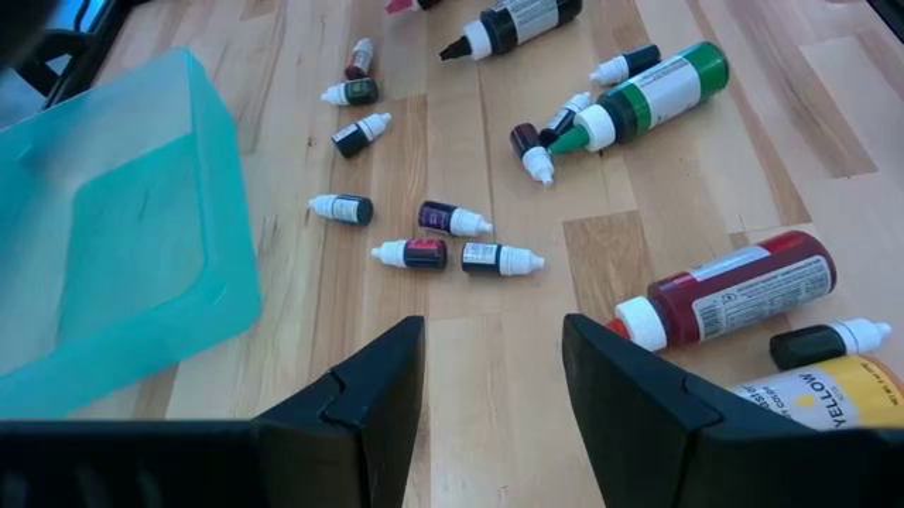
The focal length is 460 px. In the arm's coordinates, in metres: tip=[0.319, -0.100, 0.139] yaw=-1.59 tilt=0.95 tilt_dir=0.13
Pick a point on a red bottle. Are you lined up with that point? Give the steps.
Red bottle: at (773, 275)
Spot straight below the gripper: (534, 452)
Offset right in the picture ≈ 0.119 m
Offset up in the picture ≈ 0.064 m
Picture right, in the arm's axes = (cos(yaw), sin(yaw)) = (cos(-1.59), sin(-1.59)) = (-0.019, -1.000)
Picture up, in the arm's axes = (-sin(yaw), cos(yaw)) = (1.000, -0.019)
Move = offset right × picture right + offset up × picture up = 0.119 × (-0.019, -1.000) + 0.064 × (1.000, -0.019) = (0.062, -0.120) m
Target = tip + move = (0.319, -0.100) + (0.062, -0.120) = (0.381, -0.220) m
Distance to move = √(0.062² + (-0.120)²) = 0.135 m
Lined up (within 0.02 m)? 0.135 ≥ 0.02, so no
